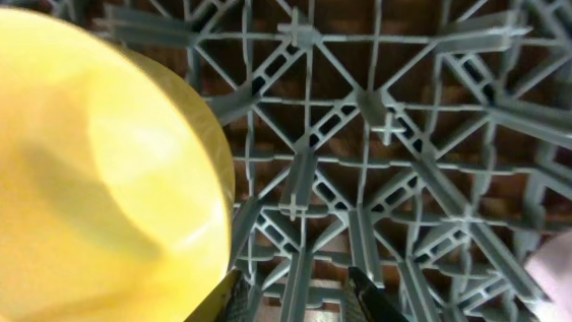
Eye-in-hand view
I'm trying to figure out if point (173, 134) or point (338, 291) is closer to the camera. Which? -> Point (173, 134).
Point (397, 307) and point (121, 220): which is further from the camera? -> That's point (397, 307).
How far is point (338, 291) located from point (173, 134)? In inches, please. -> It's about 7.2in.
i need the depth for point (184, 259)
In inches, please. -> It's roughly 5.8in from the lens.
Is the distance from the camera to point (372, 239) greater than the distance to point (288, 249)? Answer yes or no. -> No.
